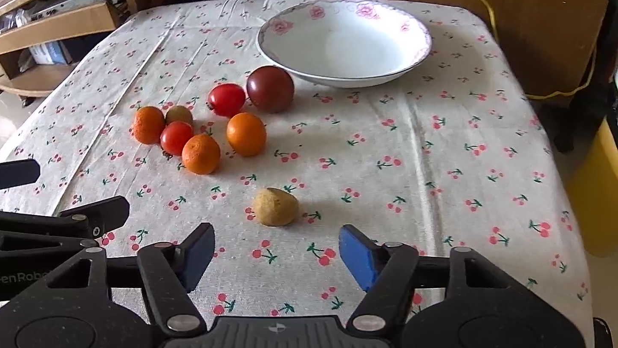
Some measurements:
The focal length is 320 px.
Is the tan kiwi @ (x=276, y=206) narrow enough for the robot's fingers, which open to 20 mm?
No

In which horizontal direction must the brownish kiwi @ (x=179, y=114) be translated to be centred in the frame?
Right

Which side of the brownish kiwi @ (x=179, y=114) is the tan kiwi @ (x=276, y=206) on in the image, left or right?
Right

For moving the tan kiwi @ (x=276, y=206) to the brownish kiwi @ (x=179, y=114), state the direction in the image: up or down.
Up

